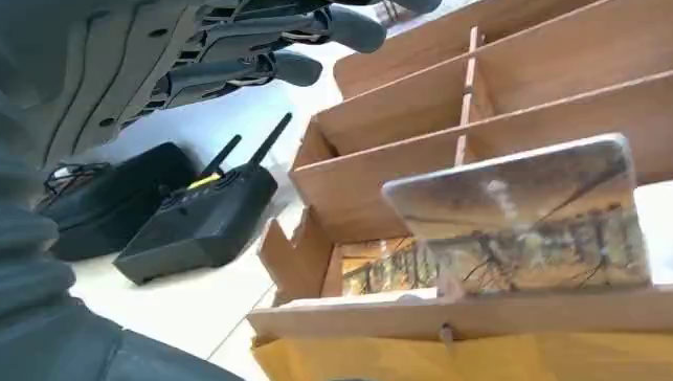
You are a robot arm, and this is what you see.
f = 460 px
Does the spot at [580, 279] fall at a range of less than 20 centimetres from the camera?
yes
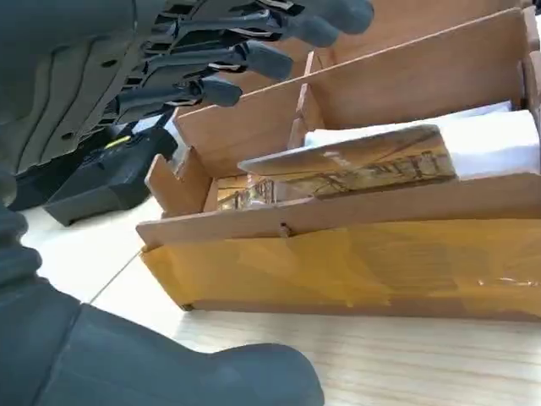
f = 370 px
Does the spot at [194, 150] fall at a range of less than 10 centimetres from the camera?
no
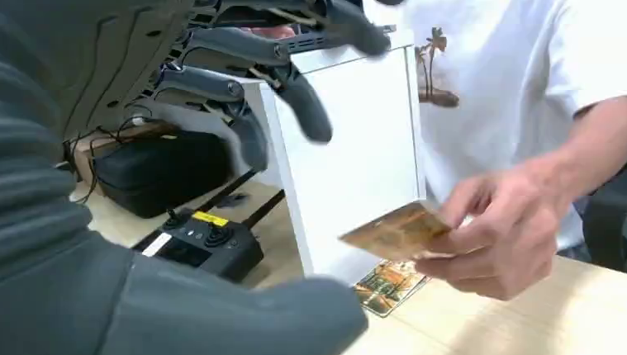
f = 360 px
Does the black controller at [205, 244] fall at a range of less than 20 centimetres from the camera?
no
